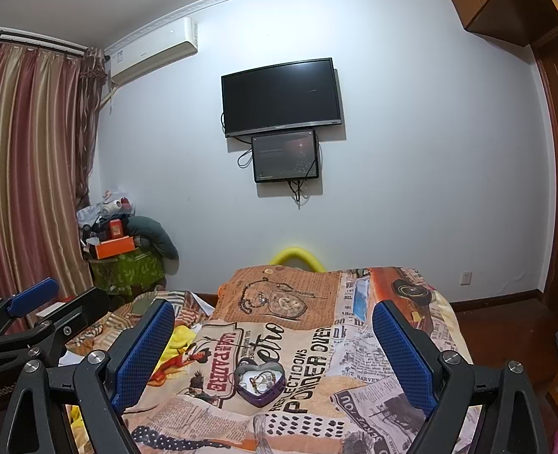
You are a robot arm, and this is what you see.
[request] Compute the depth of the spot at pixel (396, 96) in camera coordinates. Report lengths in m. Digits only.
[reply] 1.35
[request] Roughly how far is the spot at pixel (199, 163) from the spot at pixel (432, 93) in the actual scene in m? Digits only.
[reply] 1.65
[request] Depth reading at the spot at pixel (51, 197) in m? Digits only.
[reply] 1.34
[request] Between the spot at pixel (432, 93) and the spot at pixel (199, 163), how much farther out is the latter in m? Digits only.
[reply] 0.44
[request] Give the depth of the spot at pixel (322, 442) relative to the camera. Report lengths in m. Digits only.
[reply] 0.27
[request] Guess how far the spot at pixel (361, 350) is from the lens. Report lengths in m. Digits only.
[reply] 0.53
